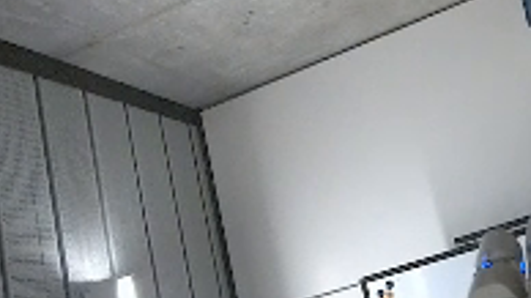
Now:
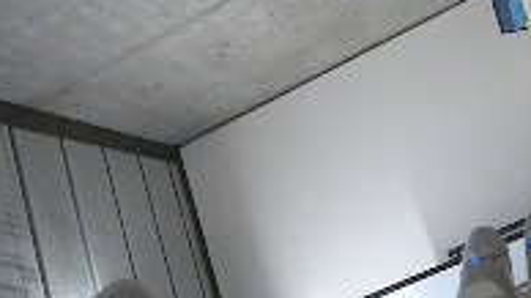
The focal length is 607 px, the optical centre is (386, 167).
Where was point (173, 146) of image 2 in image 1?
[195, 109]
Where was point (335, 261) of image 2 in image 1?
[345, 237]
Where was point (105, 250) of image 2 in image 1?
[120, 207]
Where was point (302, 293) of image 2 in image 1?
[310, 266]
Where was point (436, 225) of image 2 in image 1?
[448, 212]
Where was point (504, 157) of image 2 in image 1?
[522, 150]
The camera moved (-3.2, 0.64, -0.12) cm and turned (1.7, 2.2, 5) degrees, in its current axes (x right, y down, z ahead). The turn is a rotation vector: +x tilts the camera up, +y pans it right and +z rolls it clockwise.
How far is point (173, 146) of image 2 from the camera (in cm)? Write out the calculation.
Same point in image 1: (195, 109)
Lens distortion: small
With the camera's turn undone = (195, 109) rotated by (-1.7, -2.2, -5) degrees = (166, 145)
Shift in x = 166 - 173 = -7 px, too small to triangulate
Depth ≈ 264.3 cm
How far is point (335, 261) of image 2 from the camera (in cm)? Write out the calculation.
Same point in image 1: (345, 237)
Lens distortion: small, but non-square pixels can throw off triangulation
Depth ≈ 243.6 cm
